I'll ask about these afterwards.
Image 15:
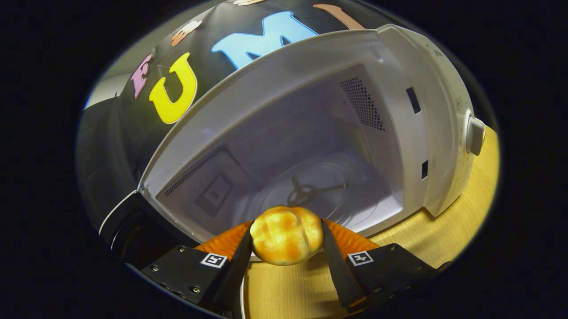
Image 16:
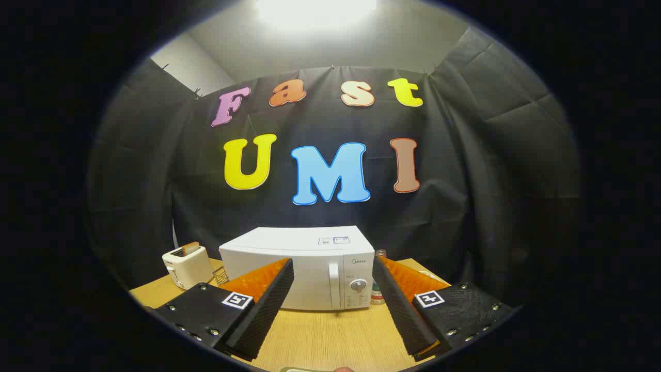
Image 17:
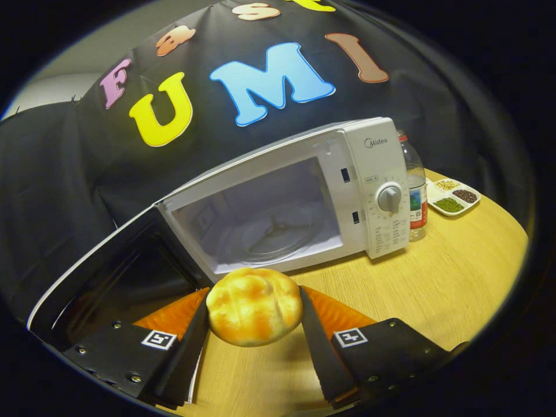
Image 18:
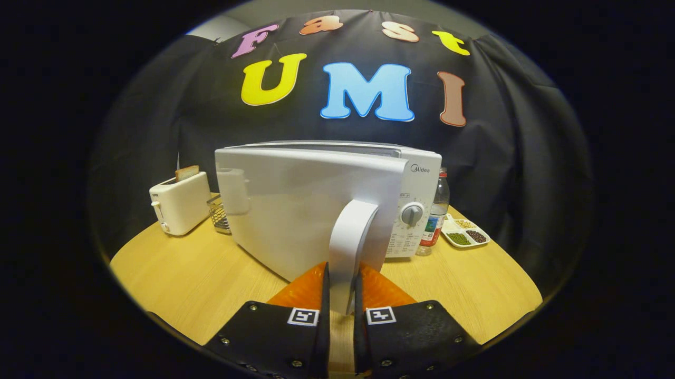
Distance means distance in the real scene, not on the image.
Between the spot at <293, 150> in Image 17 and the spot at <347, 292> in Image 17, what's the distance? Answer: approximately 9.6 inches
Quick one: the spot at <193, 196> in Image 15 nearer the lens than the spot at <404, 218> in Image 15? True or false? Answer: false
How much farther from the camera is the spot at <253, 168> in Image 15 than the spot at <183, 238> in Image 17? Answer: 3.3 inches
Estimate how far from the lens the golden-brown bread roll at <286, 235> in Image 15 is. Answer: approximately 3.9 inches
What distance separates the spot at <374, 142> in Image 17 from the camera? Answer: approximately 7.7 inches
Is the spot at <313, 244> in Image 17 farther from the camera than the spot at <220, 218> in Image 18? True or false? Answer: false
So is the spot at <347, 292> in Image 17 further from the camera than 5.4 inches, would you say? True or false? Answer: true
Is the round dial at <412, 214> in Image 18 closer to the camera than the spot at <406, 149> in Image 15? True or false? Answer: false
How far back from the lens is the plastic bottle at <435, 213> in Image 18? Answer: approximately 11.7 inches
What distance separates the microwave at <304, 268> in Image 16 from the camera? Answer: approximately 13.3 inches
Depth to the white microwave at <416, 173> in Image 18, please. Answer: approximately 9.5 inches
